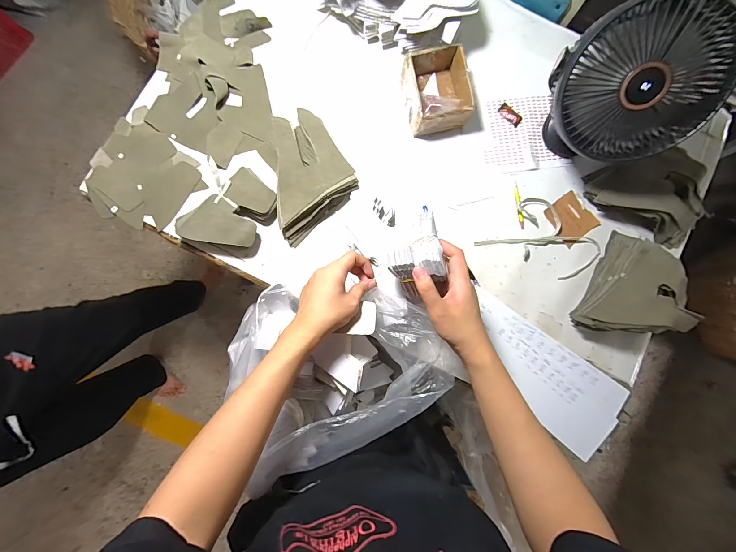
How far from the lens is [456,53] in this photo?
0.557 m

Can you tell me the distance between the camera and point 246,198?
52.5 centimetres

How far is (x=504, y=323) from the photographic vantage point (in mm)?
545

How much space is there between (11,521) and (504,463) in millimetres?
2026

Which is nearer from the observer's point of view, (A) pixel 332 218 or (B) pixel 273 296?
(B) pixel 273 296

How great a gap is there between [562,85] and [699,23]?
142mm

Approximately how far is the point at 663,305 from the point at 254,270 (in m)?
0.676

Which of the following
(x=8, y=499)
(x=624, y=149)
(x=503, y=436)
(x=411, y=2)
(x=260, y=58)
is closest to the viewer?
(x=503, y=436)

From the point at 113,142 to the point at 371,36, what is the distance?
1.644 ft

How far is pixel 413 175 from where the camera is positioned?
591 millimetres

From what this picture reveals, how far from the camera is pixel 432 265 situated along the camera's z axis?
0.385 metres

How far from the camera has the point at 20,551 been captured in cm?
132.8

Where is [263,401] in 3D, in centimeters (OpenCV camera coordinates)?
(-11.6, 14.0, 34.9)

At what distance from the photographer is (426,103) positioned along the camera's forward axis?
573 millimetres

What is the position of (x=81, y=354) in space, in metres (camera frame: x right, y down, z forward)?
(-0.691, 0.190, 0.755)

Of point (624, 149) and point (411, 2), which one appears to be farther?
point (411, 2)

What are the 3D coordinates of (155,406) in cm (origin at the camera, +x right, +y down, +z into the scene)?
(-89.6, 55.0, 132.0)

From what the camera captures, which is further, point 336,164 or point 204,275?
point 204,275

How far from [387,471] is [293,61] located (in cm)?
69.8

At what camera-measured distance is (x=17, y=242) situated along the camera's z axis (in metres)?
1.257

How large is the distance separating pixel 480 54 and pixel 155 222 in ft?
2.252

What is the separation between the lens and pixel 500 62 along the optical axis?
616mm

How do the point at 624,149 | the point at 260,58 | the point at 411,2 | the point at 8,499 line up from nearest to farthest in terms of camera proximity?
the point at 624,149, the point at 411,2, the point at 260,58, the point at 8,499
